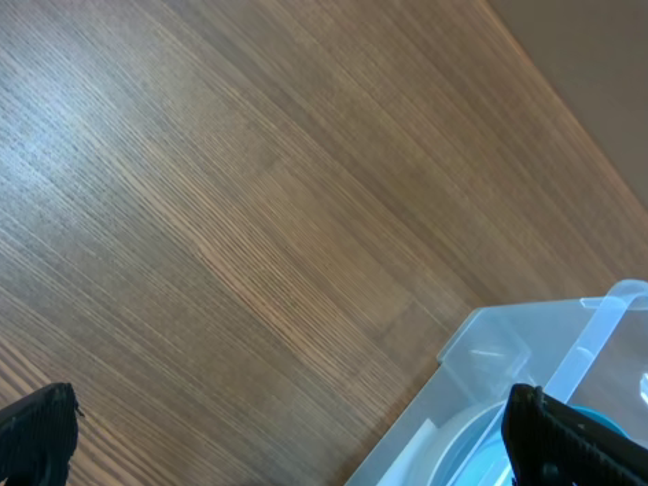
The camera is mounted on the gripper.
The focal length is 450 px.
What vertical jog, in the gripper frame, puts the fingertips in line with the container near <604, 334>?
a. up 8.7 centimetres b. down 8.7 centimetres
b. down 8.7 centimetres

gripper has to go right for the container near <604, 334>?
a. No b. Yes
b. Yes

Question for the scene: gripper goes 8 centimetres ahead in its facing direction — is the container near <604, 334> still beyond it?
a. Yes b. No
a. Yes

